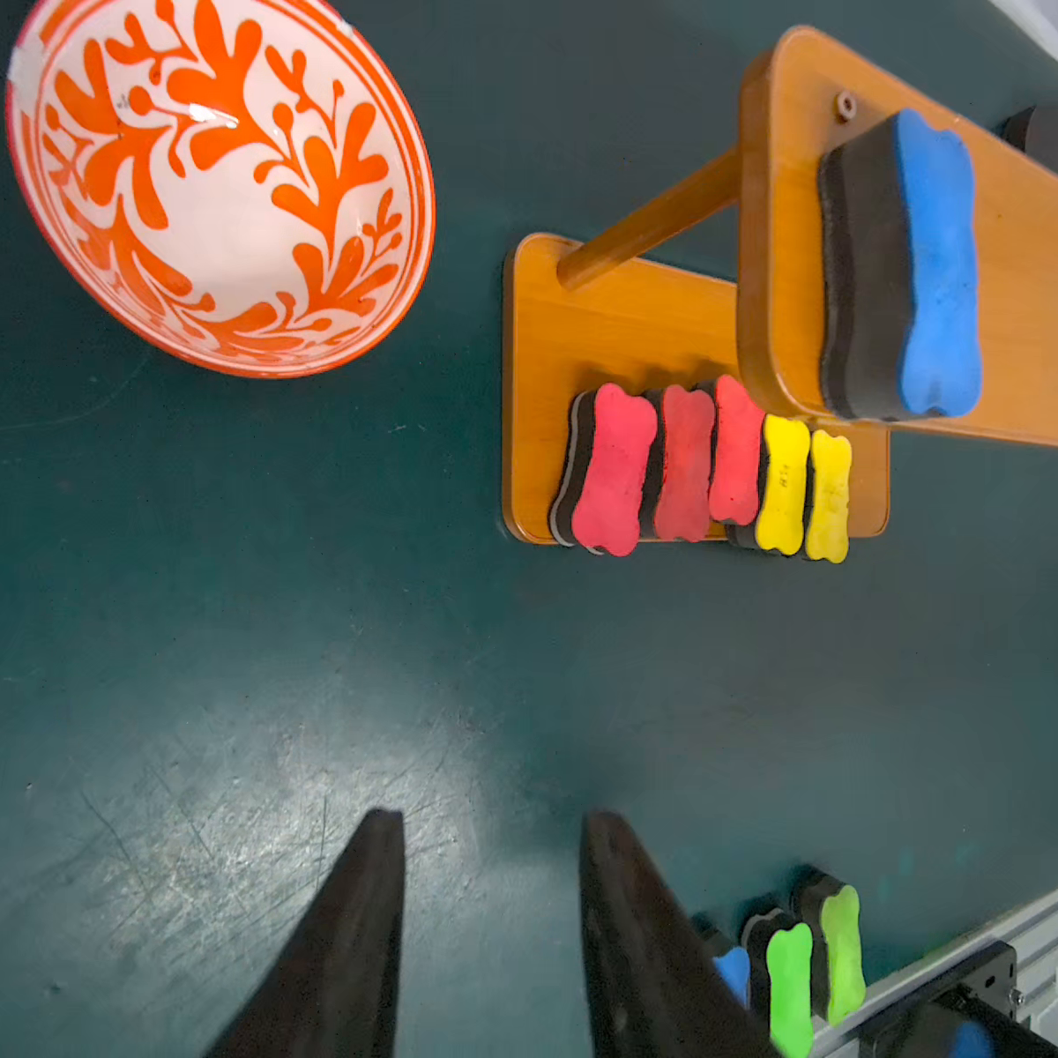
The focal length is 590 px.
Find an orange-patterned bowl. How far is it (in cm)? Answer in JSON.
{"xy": [219, 152], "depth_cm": 20.5}
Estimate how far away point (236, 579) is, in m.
0.22
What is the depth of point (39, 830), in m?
0.20
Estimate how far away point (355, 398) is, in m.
0.24
